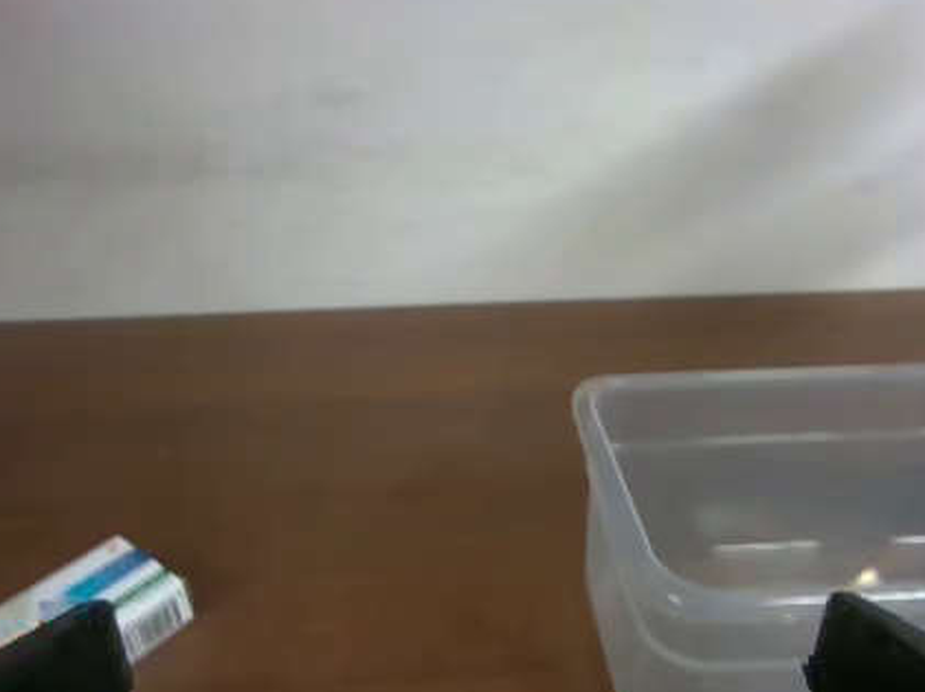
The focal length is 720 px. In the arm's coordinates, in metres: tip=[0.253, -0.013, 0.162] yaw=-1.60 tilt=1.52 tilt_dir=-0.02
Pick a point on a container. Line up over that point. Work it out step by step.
Container: at (794, 484)
Going straight down, the gripper lands: below the image
Error right in the image ≈ 0.150 m
Error up in the image ≈ 0.206 m
Image right, in the arm's axes = (cos(yaw), sin(yaw)) = (cos(-1.60), sin(-1.60)) = (-0.029, -1.000)
Image up, in the arm's axes = (-sin(yaw), cos(yaw)) = (1.000, -0.029)
Move = error right × image right + error up × image up = 0.150 × (-0.029, -1.000) + 0.206 × (1.000, -0.029) = (0.202, -0.156) m
Goal = tip + move = (0.253, -0.013) + (0.202, -0.156) = (0.455, -0.169) m
Distance to move = √(0.202² + (-0.156)²) = 0.255 m
Already lined up (within 0.02 m)? 0.255 ≥ 0.02, so no
